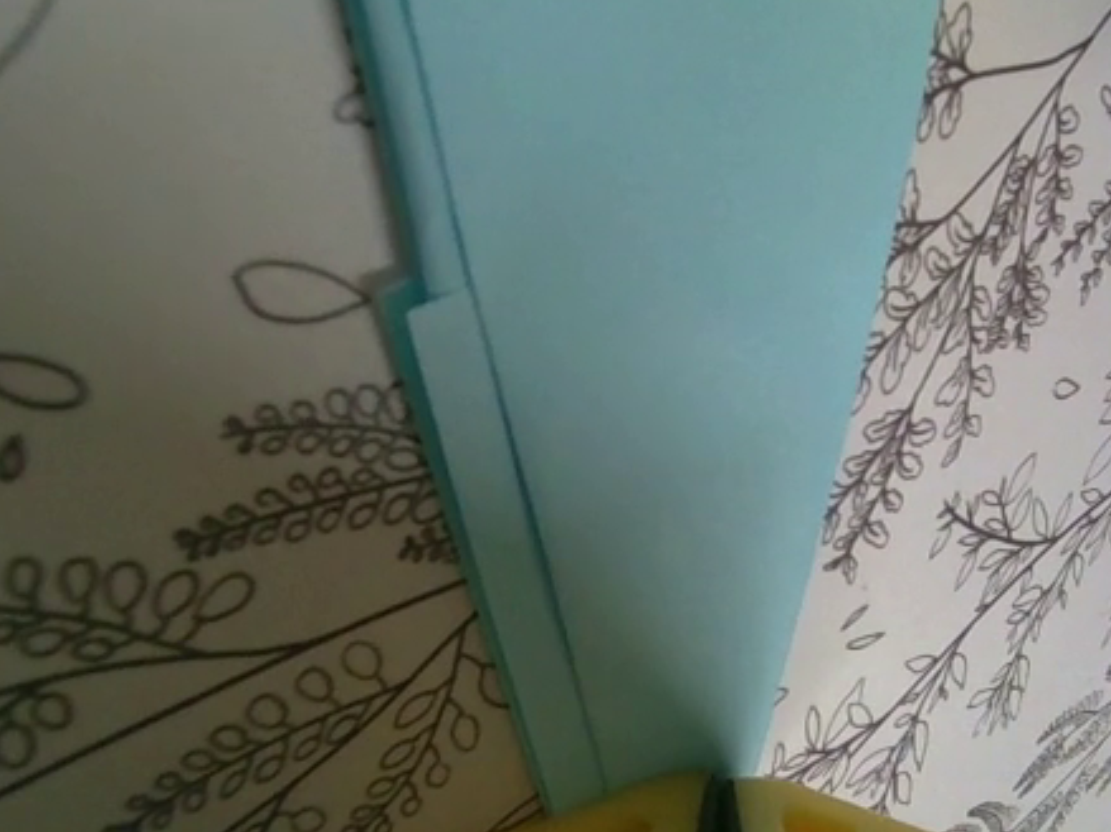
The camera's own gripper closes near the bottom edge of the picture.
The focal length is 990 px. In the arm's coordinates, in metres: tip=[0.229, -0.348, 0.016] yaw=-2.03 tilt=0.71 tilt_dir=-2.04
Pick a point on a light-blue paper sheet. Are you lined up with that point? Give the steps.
Light-blue paper sheet: at (646, 59)
Going straight down, the gripper lands at: (703, 804)
Gap right in the image ≈ -0.006 m
Gap up in the image ≈ 0.068 m
Image right, in the arm's axes = (cos(yaw), sin(yaw)) = (cos(-2.03), sin(-2.03)) = (-0.443, -0.896)
Image up, in the arm's axes = (-sin(yaw), cos(yaw)) = (0.896, -0.443)
Move = gap right × image right + gap up × image up = -0.006 × (-0.443, -0.896) + 0.068 × (0.896, -0.443) = (0.064, -0.025) m
New position = tip + move = (0.229, -0.348) + (0.064, -0.025) = (0.293, -0.373) m
Distance to move = √(0.064² + (-0.025)²) = 0.069 m
Lined up (within 0.02 m)? 0.069 ≥ 0.02, so no
